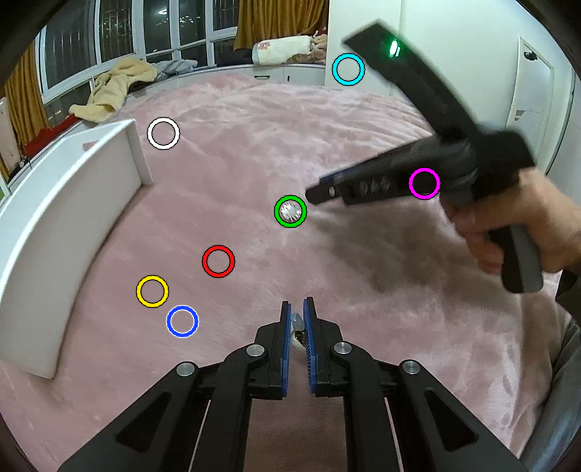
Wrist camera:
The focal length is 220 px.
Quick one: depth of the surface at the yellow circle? That's 16.2cm.
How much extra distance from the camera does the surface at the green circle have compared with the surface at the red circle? My estimate is 3.9cm.
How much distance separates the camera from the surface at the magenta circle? Around 9.5cm.
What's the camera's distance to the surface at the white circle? 32.9cm from the camera.
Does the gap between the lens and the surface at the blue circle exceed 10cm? yes
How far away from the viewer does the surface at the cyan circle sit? Close to 90.6cm.
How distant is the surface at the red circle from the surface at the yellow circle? That's roughly 6.5cm.
